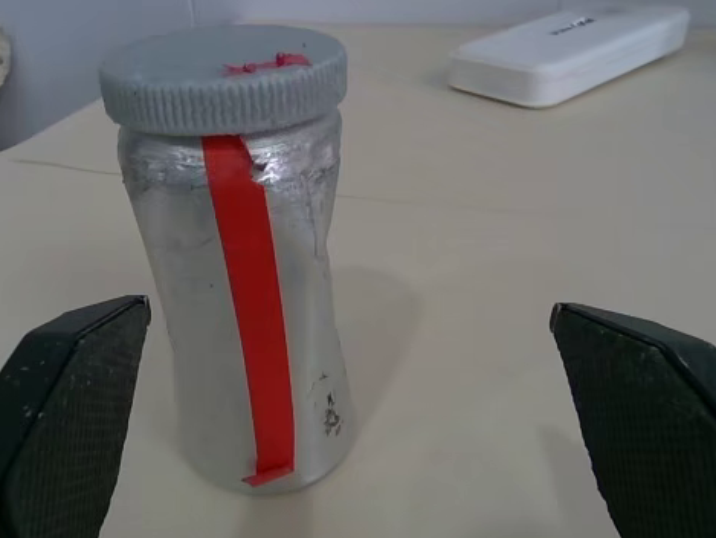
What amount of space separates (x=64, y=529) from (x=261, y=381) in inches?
2.68

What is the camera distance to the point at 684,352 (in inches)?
3.02

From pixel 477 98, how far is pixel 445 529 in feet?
1.050

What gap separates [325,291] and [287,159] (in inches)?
1.39

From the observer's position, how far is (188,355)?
132mm

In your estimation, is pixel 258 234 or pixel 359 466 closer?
pixel 258 234

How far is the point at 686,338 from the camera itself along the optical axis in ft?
0.264

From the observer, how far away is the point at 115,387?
0.083 m

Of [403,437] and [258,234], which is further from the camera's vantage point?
[403,437]

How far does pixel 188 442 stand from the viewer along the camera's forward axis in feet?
0.500

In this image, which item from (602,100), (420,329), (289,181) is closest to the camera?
(289,181)

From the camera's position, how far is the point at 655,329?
84 millimetres

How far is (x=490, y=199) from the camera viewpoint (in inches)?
11.18

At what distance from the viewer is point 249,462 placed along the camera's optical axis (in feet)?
0.475

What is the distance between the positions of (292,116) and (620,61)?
38.3cm

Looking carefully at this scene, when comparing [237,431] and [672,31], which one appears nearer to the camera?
[237,431]

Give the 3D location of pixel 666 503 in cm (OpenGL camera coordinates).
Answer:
(3.6, -2.8, -7.4)

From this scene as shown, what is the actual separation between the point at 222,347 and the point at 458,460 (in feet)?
0.236

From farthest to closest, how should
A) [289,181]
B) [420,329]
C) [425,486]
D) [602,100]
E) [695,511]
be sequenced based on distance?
[602,100], [420,329], [425,486], [289,181], [695,511]

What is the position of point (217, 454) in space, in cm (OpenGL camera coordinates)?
(-3.4, -4.5, -14.6)

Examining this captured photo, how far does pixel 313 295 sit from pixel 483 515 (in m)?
0.068

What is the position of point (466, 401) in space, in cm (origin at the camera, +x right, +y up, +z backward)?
(3.1, -3.8, -17.7)

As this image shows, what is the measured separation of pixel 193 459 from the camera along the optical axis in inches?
6.04
